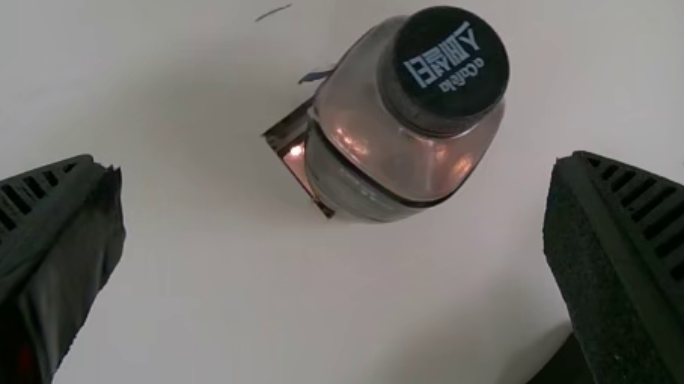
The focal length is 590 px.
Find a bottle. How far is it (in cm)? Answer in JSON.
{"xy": [409, 109], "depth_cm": 17.9}
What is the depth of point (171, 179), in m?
0.31
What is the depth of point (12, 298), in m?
0.08
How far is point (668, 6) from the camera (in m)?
0.41
